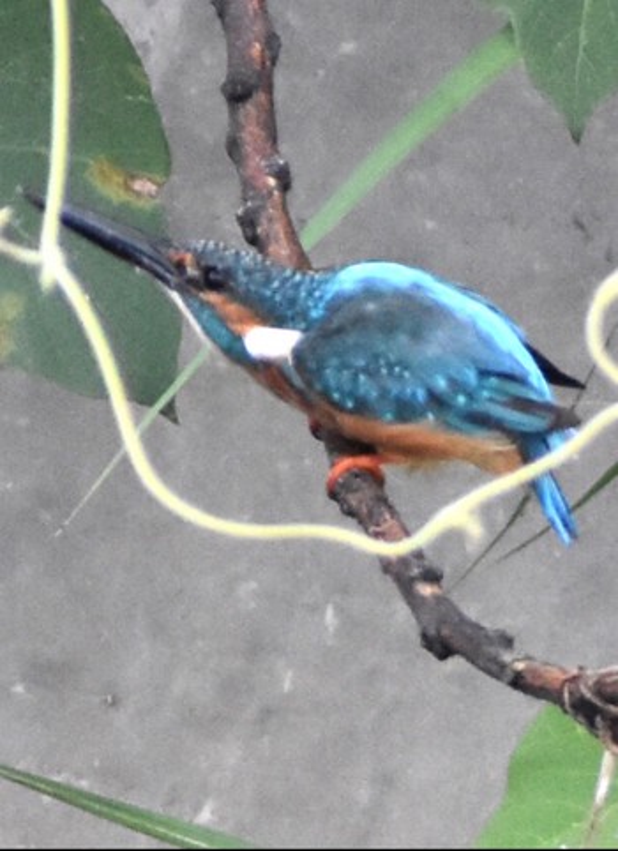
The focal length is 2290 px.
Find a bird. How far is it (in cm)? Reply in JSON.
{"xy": [369, 352], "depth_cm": 53.1}
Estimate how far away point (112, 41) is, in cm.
53.6
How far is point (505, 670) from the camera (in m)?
0.422
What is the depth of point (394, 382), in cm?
53.1
